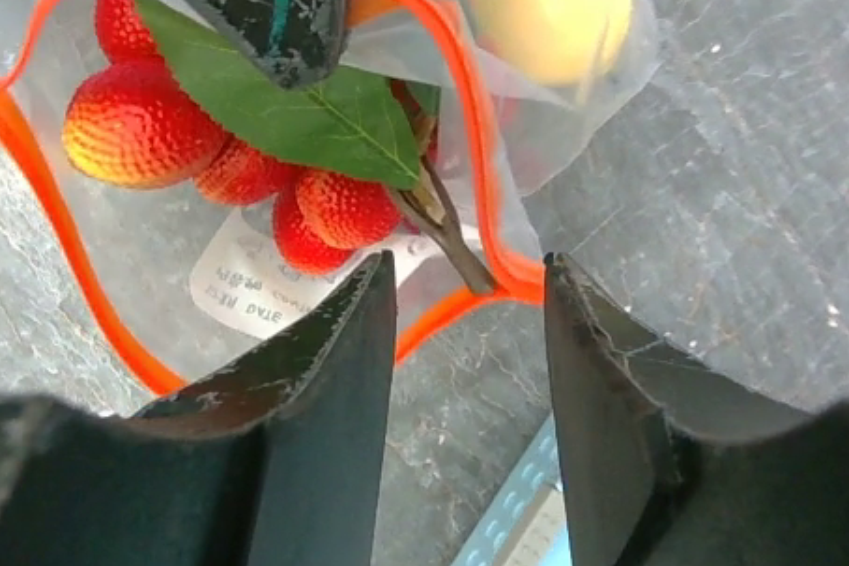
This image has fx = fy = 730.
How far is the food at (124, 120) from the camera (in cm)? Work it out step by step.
Real size ≈ 3.6 cm
Edge pixels: (86, 79), (180, 181)
Size in the image = sqrt((180 - 86)^2 + (181 - 79)^2) = 139 px
Distance = focal length * real size / size in the image = 730 * 3.6 / 139 = 18.9 cm
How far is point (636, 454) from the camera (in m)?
0.066
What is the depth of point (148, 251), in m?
0.323
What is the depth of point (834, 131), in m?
0.426
